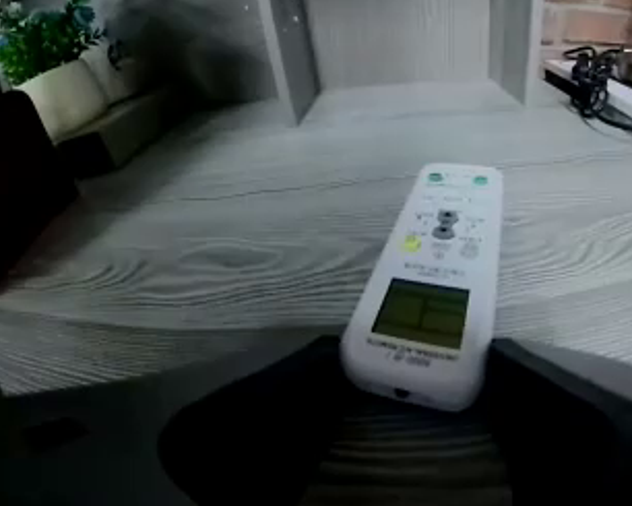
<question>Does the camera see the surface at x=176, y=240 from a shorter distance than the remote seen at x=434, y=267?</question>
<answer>no</answer>
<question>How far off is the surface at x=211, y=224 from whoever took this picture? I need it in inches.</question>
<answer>Roughly 8.6 inches.</answer>
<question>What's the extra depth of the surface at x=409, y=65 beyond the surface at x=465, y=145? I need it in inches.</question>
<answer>The gap is 5.6 inches.</answer>
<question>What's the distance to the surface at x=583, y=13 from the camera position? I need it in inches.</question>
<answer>Its depth is about 9.6 inches.</answer>
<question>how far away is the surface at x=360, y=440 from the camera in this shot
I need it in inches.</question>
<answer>Looks like 4.0 inches.</answer>
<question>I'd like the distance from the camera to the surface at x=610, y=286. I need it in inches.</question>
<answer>The depth is 4.1 inches.</answer>
